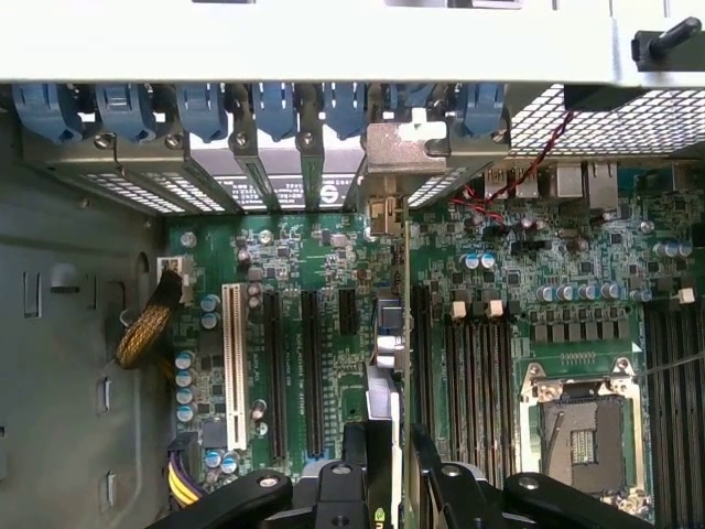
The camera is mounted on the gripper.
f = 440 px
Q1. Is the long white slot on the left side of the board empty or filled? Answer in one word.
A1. Empty

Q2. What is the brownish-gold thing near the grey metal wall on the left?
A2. It is a bundle of cables wrapped in a mesh sleeve.

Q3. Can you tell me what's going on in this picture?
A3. The view looks down into an open computer case with a green motherboard inside. A black gripper is holding a card upright above the board, near the expansion slots. Blue clips line the row of metal slot covers at the back of the case.

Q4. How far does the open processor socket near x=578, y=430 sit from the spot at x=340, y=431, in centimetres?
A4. Roughly 14.0 cm

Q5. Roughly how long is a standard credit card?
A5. About 8.5 centimetres

